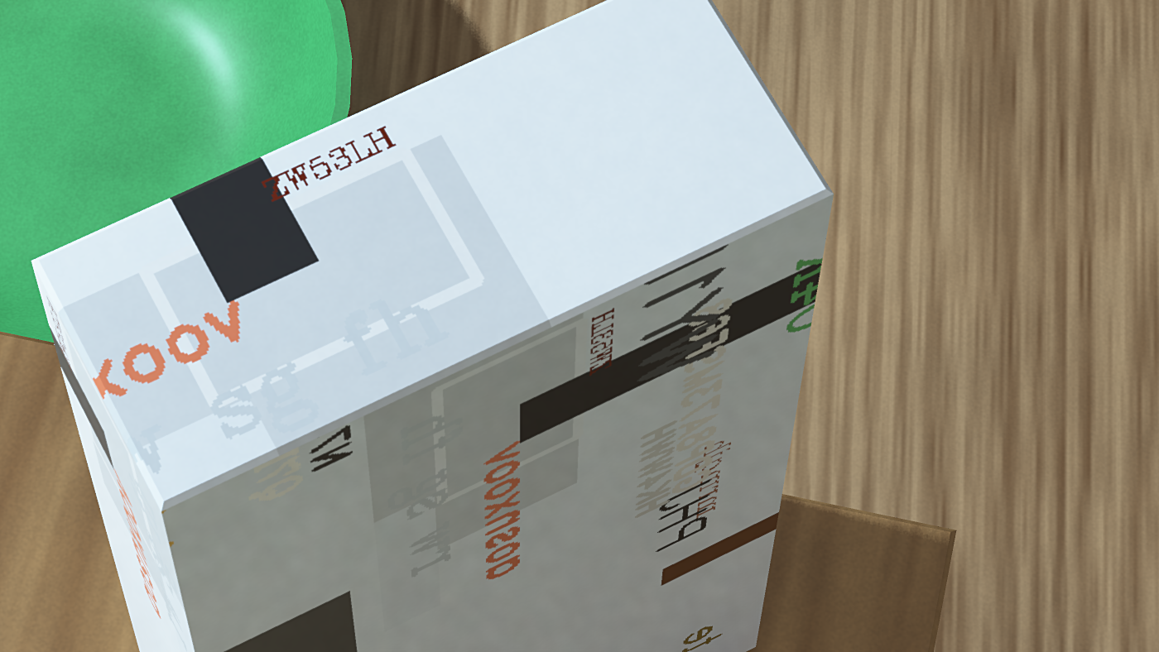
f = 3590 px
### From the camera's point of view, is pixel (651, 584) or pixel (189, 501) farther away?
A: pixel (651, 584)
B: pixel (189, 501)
A: pixel (651, 584)

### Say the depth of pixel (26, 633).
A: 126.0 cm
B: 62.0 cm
B: 62.0 cm

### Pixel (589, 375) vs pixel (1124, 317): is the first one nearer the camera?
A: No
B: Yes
B: Yes

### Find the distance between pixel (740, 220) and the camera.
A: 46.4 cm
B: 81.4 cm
A: 46.4 cm

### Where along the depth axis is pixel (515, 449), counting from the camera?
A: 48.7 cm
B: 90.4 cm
A: 48.7 cm

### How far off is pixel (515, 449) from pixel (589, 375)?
1.7 cm

